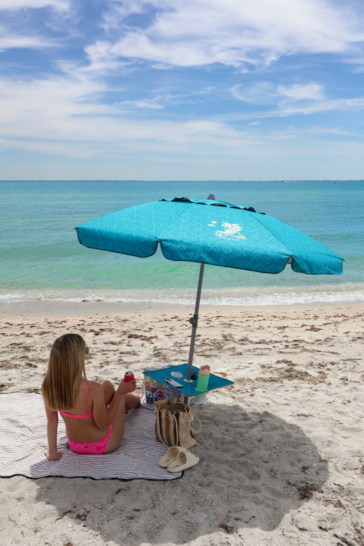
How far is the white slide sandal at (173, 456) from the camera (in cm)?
347.6
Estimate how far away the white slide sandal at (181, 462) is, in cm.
341.8
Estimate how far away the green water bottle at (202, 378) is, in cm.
380.1
